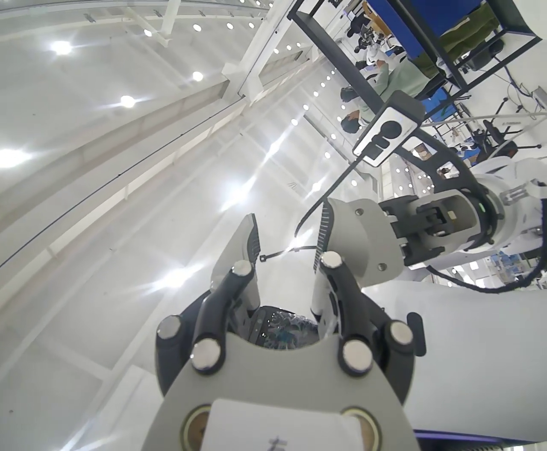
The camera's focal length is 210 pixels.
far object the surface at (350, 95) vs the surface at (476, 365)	surface at (350, 95)
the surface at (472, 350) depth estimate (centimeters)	27.8
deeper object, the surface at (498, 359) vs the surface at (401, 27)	surface at (401, 27)
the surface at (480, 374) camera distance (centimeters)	25.4
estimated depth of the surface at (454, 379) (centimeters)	26.2
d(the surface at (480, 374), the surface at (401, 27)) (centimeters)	175.2
